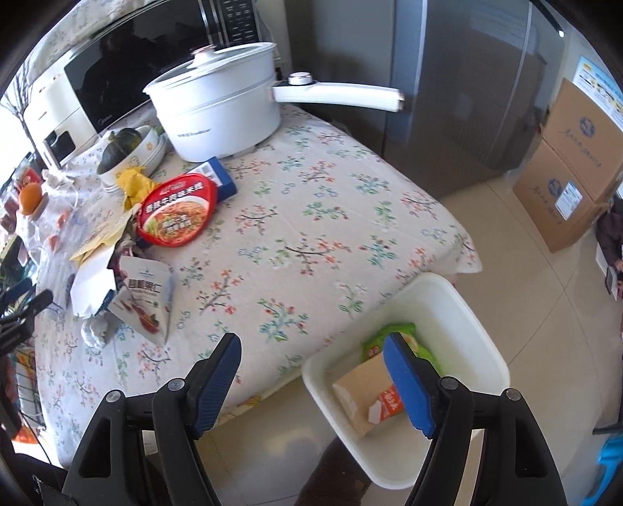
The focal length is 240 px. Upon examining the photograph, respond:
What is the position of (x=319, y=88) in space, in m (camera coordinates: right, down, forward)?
(0.010, -0.283, 0.286)

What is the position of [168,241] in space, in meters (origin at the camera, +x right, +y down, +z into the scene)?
(-0.190, -0.043, 0.272)

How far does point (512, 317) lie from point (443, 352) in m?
0.372

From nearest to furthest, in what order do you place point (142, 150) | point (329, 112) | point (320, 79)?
point (142, 150), point (320, 79), point (329, 112)

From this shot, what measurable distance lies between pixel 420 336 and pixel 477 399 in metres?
0.370

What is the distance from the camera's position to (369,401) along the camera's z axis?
14.98 inches

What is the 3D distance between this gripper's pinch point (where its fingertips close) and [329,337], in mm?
96

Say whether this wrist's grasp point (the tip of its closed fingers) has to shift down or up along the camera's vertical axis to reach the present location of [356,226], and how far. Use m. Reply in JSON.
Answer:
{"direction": "up", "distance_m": 0.092}

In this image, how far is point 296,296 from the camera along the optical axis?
0.784 feet

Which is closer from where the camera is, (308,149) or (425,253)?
(425,253)

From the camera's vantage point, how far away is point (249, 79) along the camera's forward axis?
0.839 feet

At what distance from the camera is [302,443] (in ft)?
1.380

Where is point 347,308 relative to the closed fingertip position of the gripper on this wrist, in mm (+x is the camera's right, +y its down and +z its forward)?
(32, -3, 100)

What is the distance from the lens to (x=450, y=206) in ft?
2.197

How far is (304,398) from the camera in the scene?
46.7cm

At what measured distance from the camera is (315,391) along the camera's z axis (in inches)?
9.43

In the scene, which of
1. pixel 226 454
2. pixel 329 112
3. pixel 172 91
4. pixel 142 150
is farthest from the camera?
pixel 329 112

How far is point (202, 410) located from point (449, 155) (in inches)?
25.95

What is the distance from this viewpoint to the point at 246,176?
33.7 centimetres

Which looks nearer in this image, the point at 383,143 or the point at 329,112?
the point at 383,143

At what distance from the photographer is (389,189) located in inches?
11.83

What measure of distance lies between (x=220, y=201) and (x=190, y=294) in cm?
14.3

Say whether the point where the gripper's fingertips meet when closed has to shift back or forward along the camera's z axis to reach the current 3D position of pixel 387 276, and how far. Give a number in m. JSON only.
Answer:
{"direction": "forward", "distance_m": 0.111}

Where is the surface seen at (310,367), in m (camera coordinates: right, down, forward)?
(-0.003, 0.104, 0.252)

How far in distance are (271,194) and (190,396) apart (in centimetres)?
28.8

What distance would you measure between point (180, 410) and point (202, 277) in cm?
22.2
